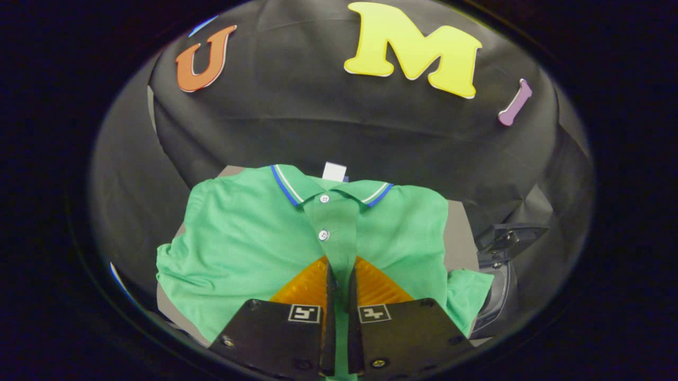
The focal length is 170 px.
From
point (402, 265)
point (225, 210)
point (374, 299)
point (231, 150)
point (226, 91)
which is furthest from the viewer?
point (231, 150)

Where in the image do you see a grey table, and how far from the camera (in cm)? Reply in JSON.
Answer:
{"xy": [456, 233], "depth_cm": 17.3}

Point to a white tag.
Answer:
(333, 171)

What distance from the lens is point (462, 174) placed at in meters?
0.621

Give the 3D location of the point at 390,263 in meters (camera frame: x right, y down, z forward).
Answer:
(0.042, 0.074, 0.138)

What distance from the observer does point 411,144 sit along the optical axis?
0.507 m

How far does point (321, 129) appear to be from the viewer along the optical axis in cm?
47.7

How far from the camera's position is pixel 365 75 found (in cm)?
31.8

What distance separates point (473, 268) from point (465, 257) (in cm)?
2.3

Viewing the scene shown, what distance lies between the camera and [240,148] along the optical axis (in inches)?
20.93

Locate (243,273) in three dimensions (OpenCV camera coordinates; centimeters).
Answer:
(-9.0, 8.3, 11.6)

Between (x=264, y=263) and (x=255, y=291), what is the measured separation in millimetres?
32

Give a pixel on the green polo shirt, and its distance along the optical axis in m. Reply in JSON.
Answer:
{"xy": [249, 238], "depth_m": 0.141}

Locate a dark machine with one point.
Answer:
(500, 275)

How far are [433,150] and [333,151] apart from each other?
1.143 feet

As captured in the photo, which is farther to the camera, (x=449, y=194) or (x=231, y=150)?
(x=449, y=194)

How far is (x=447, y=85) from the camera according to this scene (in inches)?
11.70

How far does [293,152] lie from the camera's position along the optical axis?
0.555m

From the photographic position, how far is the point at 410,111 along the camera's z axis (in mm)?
403

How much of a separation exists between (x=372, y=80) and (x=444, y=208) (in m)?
0.378

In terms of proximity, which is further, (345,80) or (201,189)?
(345,80)
